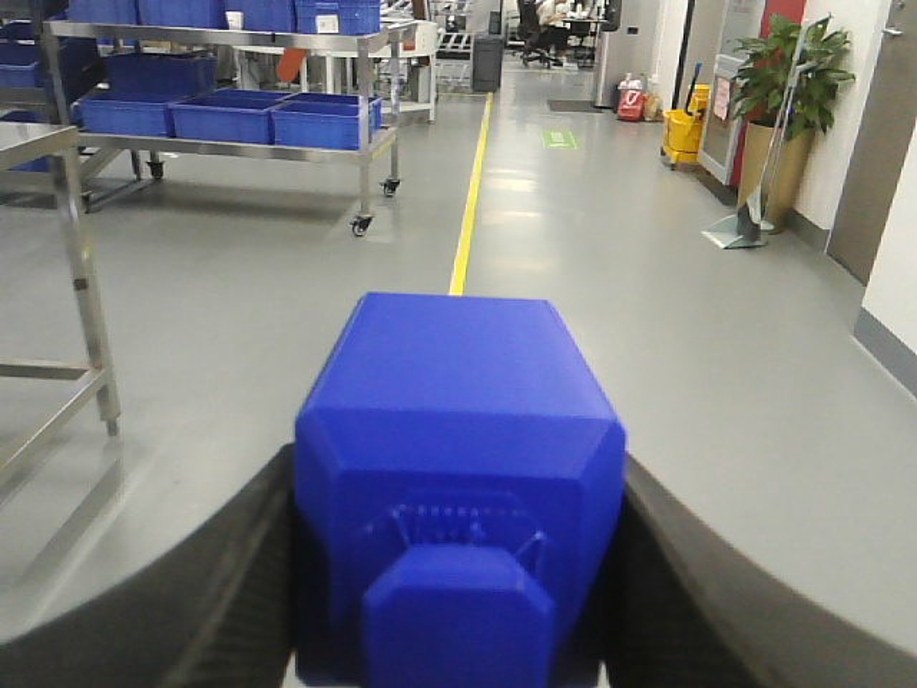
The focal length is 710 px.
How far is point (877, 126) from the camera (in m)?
2.96
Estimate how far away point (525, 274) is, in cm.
299.7
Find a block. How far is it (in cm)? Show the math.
Location: (459, 386)
Edges: (294, 490), (623, 490)
Size in pixels = 623 − 294 = 329 px
True size ≈ 4.5 cm
Depth = focal length × true size ÷ size in pixels = 710 × 4.5 ÷ 329 = 9.7 cm
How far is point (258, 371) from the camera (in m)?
2.16
